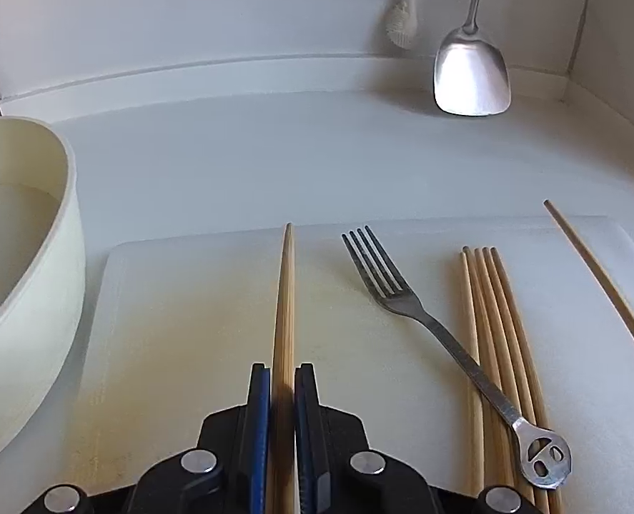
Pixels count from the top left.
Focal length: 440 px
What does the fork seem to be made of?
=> It seems to be made of metal.
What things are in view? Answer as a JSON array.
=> ["fork", "chopsticks", "cutting board", "spatula", "bowl", "gripper"]
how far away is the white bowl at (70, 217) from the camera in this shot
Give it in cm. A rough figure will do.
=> 18
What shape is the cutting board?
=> Rectangular with rounded corners
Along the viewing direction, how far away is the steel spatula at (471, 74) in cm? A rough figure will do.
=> 41
